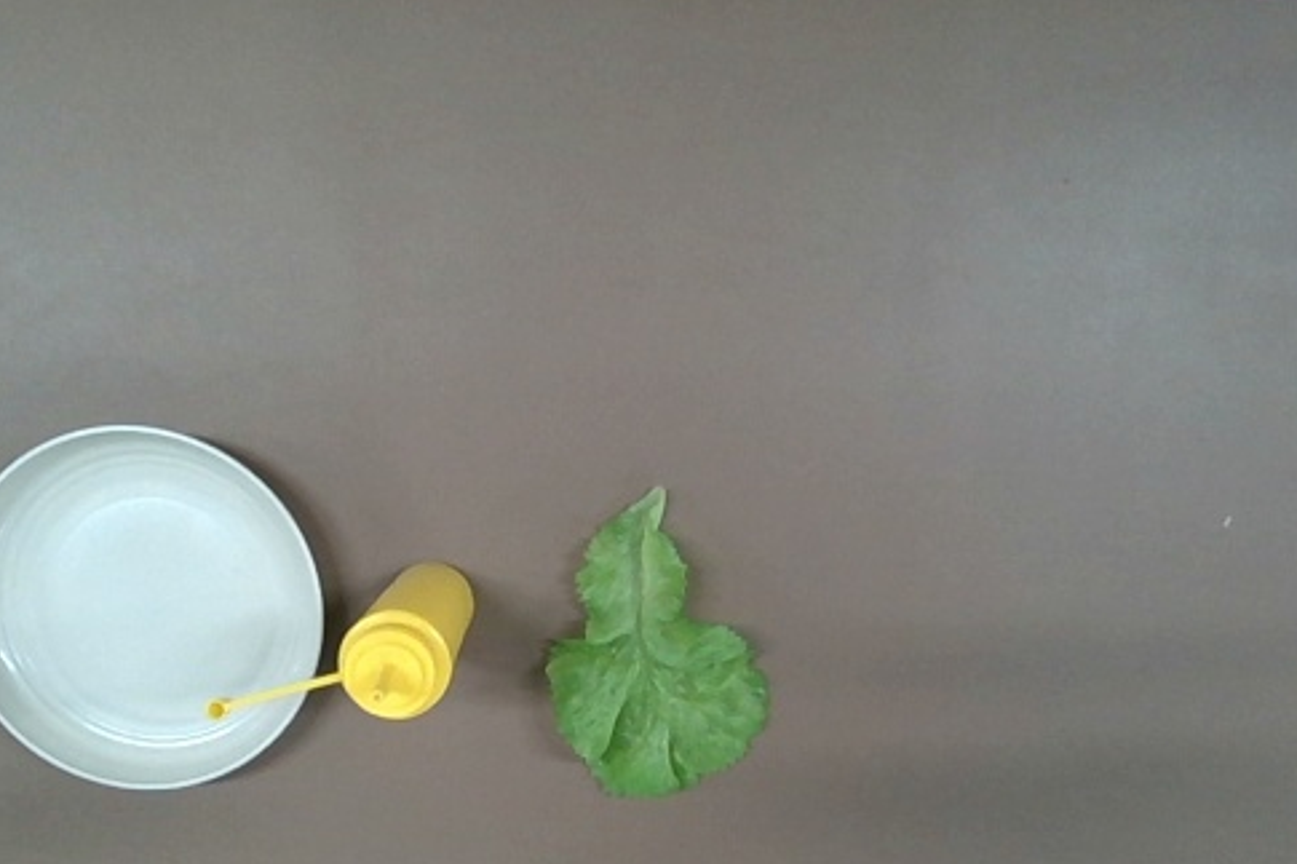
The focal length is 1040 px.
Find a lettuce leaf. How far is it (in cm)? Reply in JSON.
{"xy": [659, 694], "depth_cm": 56.7}
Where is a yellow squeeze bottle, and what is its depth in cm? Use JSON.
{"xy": [402, 648], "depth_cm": 42.7}
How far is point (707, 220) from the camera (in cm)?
54.5
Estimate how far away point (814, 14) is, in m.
0.528
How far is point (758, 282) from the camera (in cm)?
55.0
